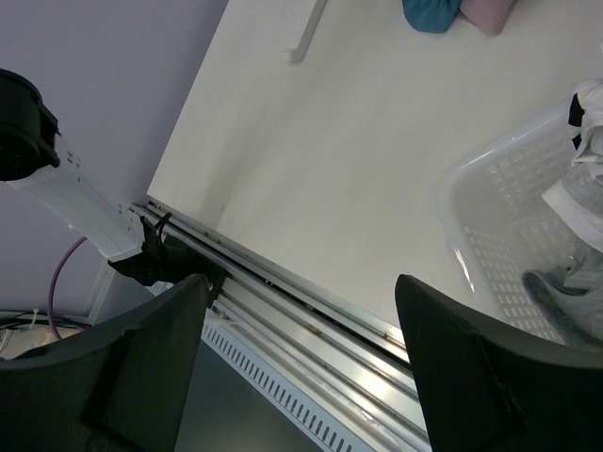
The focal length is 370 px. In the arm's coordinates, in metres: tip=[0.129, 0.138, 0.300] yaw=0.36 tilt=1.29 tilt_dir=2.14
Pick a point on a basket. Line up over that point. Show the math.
Basket: at (490, 188)
Spot straight below the gripper: (477, 326)
Offset right in the image ≈ 0.047 m
Offset up in the image ≈ 0.111 m
Image right, in the arm's axes = (cos(yaw), sin(yaw)) = (cos(0.36), sin(0.36)) = (0.936, 0.352)
Image up, in the arm's axes = (-sin(yaw), cos(yaw)) = (-0.352, 0.936)
Move = offset right × image right + offset up × image up = 0.047 × (0.936, 0.352) + 0.111 × (-0.352, 0.936) = (0.005, 0.120) m
New position = tip + move = (0.129, 0.138) + (0.005, 0.120) = (0.134, 0.258) m
Distance to move = √(0.005² + 0.120²) = 0.120 m
Lined up before the move (within 0.02 m)? 0.120 ≥ 0.02, so no
